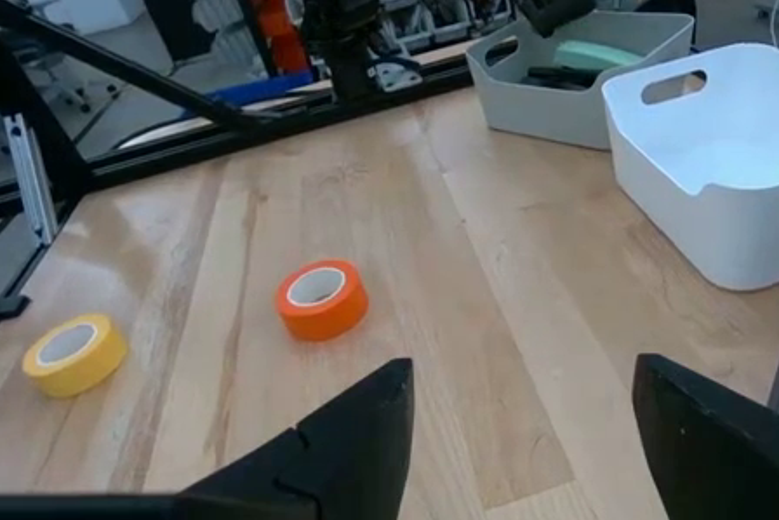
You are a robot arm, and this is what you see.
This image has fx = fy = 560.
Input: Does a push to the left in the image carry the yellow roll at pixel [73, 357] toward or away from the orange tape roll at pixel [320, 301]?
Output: away from
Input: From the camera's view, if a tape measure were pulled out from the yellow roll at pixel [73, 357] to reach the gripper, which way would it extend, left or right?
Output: right
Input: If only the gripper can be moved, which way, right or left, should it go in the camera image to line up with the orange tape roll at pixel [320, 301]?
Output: left
